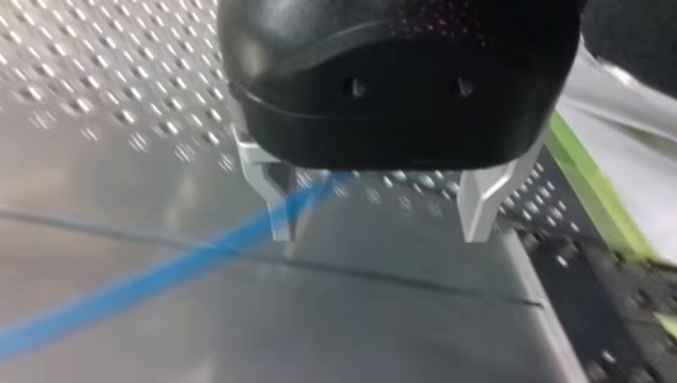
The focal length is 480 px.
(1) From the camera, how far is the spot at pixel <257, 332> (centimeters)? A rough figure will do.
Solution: Its depth is about 18 cm.
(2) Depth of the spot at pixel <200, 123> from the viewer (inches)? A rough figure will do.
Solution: Around 10 in.
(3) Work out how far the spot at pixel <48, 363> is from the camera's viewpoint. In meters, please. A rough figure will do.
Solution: 0.15 m.
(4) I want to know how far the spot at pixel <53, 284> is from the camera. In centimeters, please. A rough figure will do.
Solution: Somewhere near 16 cm.
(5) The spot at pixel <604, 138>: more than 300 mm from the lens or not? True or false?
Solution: true
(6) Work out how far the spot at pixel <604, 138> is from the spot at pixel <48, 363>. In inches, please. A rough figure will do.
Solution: Close to 19 in.
